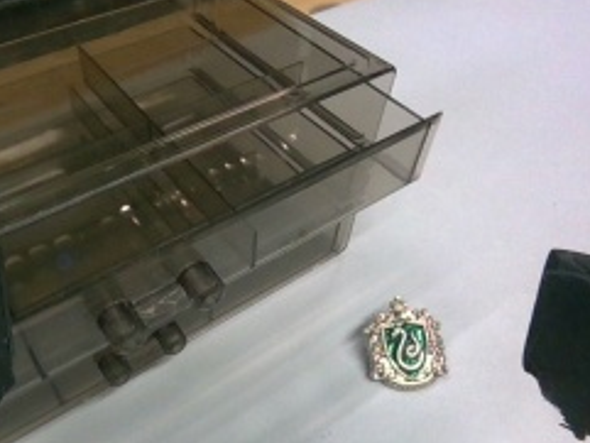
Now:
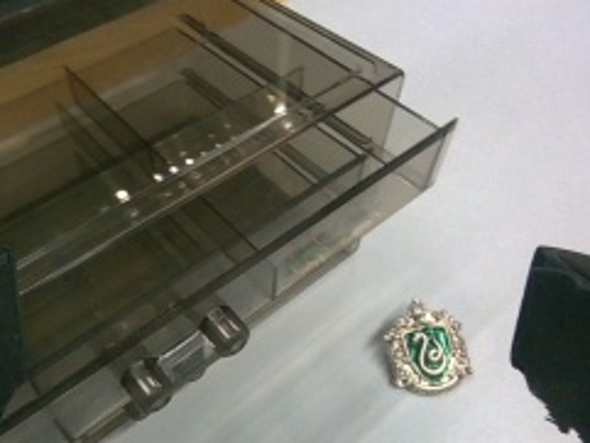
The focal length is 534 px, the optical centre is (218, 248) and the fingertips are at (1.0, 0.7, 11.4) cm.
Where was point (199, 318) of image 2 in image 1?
[176, 270]
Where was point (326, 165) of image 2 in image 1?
[316, 158]
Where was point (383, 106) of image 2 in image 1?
[374, 100]
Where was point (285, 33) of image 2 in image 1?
[284, 26]
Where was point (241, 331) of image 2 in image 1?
[217, 285]
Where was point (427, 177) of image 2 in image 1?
[411, 170]
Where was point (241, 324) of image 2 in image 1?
[218, 280]
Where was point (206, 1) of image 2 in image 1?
out of view
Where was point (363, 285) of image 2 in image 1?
[349, 282]
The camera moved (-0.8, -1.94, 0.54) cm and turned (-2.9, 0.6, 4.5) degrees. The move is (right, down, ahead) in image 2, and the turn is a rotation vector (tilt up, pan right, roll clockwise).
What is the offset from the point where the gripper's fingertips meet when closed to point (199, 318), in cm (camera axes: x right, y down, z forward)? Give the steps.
In image 1: (176, 270)
Lens distortion: small
Without the rotation = (176, 270) rotated by (2.9, -0.6, -4.5) degrees = (171, 246)
Parallax in y = 246 − 318 = -72 px
Pixels from centre = 246 − 248 = -2 px
Depth = (focal length × move down − pixels from centre × move ahead) ÷ parallax = (534 × (-1.94) − (-2) × 0.54) ÷ (-72) = (-1035.96 − (-1.08)) ÷ (-72) = -1034.88 ÷ (-72) = 14.4 cm
Right of the camera = (x − centre x) × depth ÷ focal length = (199 − 218) × 14.4 ÷ 534 = -0.5 cm
Down from the camera = (y − centre y) × depth ÷ focal length = (318 − 248) × 14.4 ÷ 534 = 1.9 cm
Offset = (right, down, depth) − fingertips = (-0.5, 1.9, 14.4) − (1.0, 0.7, 11.4) = (-1.5, 1.2, 3.0) cm
Between the fingers? no
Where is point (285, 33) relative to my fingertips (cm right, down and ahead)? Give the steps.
In image 1: (284, 26)
Lens distortion: small
Without the rotation = (284, 26) rotated by (2.9, -0.6, -4.5) degrees = (261, -11)
Parallax in y = -11 − 33 = -44 px
Pixels from centre = -11 − 248 = -259 px
Depth = (focal length × move down − pixels from centre × move ahead) ÷ parallax = (534 × (-1.94) − (-259) × 0.54) ÷ (-44) = (-1035.96 − (-139.86)) ÷ (-44) = -896.1 ÷ (-44) = 20.4 cm
Right of the camera = (x − centre x) × depth ÷ focal length = (285 − 218) × 20.4 ÷ 534 = 2.6 cm
Down from the camera = (y − centre y) × depth ÷ focal length = (33 − 248) × 20.4 ÷ 534 = -8.2 cm
Offset = (right, down, depth) − fingertips = (2.6, -8.2, 20.4) − (1.0, 0.7, 11.4) = (1.6, -8.9, 9.0) cm
Between the fingers? no
